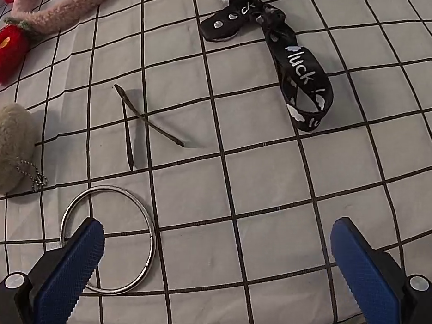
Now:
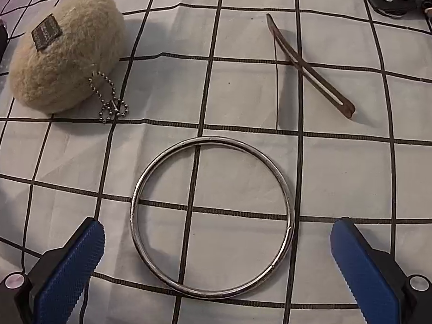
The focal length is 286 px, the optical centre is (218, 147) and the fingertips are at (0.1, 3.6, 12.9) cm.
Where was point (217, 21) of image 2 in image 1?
[89, 97]
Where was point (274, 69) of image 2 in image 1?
[127, 125]
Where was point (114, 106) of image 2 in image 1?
[39, 180]
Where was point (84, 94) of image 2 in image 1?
[19, 177]
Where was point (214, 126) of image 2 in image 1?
[96, 179]
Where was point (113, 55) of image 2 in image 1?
[29, 145]
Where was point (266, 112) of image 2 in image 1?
[126, 159]
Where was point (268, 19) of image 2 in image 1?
[117, 88]
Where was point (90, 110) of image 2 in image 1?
[26, 185]
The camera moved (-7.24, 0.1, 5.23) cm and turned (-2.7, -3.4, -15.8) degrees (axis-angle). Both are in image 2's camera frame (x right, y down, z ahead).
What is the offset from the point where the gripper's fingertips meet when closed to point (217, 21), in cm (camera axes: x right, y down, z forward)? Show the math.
In image 1: (89, 97)
Lens distortion: too large to triangulate
Estimated depth ≈ 15.6 cm
Right of the camera ≈ 0.0 cm
Down from the camera ≈ -7.4 cm
From the fingertips = (right, down, depth) - fingertips = (0.0, -7.4, 15.6) - (0.1, 3.6, 12.9) = (-0.1, -11.0, 2.7) cm
Between the fingers? no
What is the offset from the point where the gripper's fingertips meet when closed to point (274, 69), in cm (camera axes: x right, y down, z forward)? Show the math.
In image 1: (127, 125)
Lens distortion: small
With the camera's turn undone = (127, 125) rotated by (2.7, 3.4, 15.8) degrees = (156, 91)
Parallax in x = 156 - 274 = -118 px
Pixels from centre = 156 - 218 = -62 px
Depth = (focal length × move right - pixels from centre × move ahead) / parallax = (286 × (-7.24) - (-62) × 5.23) / (-118) = (-2070.64 - (-324.26)) / (-118) = -1746.38 / (-118) = 14.8 cm
Right of the camera ≈ 3.0 cm
Down from the camera ≈ -4.2 cm
From the fingertips = (right, down, depth) - fingertips = (3.0, -4.2, 14.8) - (0.1, 3.6, 12.9) = (2.9, -7.8, 1.9) cm
Between the fingers? no
